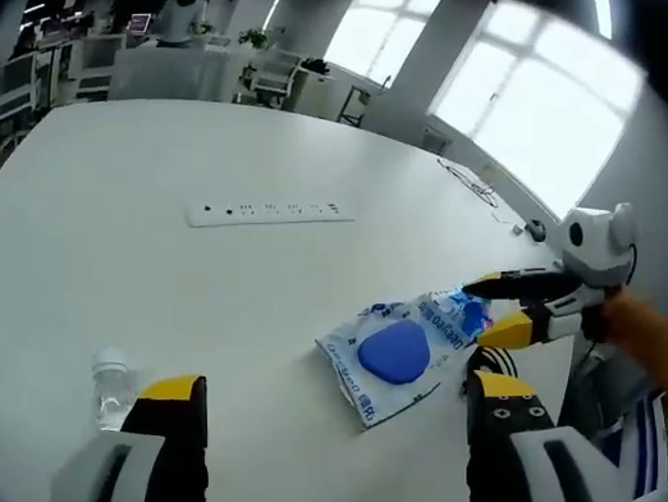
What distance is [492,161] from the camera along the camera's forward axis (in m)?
2.004

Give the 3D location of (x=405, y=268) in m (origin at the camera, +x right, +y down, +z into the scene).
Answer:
(0.120, 0.029, 0.445)

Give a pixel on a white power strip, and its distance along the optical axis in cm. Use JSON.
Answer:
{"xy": [269, 210], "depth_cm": 40.9}

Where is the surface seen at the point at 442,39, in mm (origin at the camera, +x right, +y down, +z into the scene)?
(1144, -2291, 2052)

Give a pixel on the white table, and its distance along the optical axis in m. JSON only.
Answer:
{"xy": [177, 288], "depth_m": 0.248}

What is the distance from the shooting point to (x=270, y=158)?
21.50 inches

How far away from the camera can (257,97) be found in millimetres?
2716

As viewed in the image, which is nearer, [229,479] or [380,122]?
[229,479]

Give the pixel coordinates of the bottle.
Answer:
(113,384)

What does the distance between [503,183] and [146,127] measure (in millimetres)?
2424

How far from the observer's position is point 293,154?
1.980 feet

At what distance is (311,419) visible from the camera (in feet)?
0.690

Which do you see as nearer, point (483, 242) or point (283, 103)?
point (483, 242)

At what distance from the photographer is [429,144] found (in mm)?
2214

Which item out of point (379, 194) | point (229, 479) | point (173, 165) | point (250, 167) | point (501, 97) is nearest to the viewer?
point (229, 479)

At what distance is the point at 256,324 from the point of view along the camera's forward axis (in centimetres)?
26.2

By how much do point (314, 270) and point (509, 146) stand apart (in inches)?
93.81

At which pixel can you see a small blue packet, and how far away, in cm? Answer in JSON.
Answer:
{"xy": [458, 314], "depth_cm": 35.8}

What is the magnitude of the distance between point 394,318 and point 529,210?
7.069ft

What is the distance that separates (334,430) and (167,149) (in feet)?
1.747

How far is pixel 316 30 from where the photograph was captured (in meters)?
3.632
